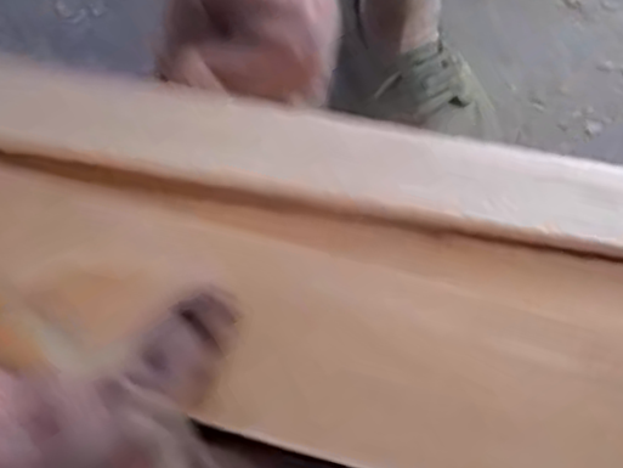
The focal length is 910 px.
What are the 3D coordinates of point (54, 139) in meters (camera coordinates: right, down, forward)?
(-0.103, -0.038, 0.372)

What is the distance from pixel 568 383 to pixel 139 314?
16.5 centimetres

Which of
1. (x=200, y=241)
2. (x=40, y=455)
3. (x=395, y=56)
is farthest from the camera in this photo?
(x=395, y=56)

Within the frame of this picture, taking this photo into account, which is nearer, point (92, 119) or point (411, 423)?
point (411, 423)

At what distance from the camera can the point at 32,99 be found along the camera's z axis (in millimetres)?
377

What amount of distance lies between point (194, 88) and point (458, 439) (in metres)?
0.177

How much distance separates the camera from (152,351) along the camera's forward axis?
321 millimetres

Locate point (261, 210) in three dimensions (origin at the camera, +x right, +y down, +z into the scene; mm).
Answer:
(-19, -9, 362)

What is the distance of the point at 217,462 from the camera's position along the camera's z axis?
33.7 centimetres

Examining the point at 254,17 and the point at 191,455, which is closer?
the point at 191,455

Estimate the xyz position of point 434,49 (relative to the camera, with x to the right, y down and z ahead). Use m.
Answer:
(0.091, -0.136, 0.667)

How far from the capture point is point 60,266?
1.183ft

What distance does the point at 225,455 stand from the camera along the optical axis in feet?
1.108

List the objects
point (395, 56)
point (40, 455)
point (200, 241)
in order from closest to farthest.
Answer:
point (40, 455)
point (200, 241)
point (395, 56)

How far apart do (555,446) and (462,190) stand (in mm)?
100

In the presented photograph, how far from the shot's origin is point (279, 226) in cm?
36.0

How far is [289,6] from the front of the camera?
0.385 m

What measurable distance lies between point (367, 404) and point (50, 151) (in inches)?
6.39

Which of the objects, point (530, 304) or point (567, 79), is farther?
point (567, 79)

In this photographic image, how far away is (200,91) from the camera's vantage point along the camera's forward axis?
1.243ft

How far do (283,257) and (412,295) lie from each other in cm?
5.3

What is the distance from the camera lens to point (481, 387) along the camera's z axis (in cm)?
32.4

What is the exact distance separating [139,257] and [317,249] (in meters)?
0.071
